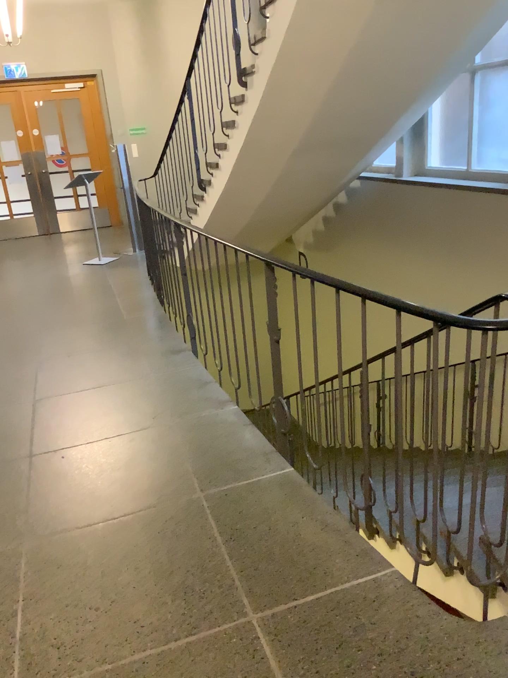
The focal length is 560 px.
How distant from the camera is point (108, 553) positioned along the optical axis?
79.7 inches

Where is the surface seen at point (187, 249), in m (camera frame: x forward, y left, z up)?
(3.37, 0.39, 0.49)

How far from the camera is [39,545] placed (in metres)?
2.10

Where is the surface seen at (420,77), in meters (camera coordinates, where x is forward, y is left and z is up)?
(3.84, -1.15, 1.74)

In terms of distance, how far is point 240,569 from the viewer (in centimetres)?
190

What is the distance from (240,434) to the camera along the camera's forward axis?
2.77 m

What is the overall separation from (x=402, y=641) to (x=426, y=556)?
2.15ft

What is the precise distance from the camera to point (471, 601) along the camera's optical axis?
1778 millimetres

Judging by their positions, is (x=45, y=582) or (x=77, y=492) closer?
(x=45, y=582)

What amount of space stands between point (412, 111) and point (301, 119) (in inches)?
38.1

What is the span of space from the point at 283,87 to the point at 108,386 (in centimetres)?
226

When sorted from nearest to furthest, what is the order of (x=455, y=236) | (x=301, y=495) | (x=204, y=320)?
(x=301, y=495)
(x=204, y=320)
(x=455, y=236)

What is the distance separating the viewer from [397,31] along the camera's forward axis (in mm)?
3303

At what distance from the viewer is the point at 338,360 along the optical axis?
2051mm

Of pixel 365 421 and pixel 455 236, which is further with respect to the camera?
pixel 455 236

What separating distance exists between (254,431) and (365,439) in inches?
25.6

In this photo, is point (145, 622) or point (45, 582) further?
point (45, 582)

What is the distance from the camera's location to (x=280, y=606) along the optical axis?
1.73 metres

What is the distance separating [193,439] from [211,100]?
10.6 feet

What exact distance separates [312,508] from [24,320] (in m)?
3.57

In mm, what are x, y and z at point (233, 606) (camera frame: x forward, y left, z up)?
(1751, 62, -856)

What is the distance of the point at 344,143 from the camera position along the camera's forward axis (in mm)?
4512

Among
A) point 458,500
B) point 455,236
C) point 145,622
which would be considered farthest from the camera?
point 455,236
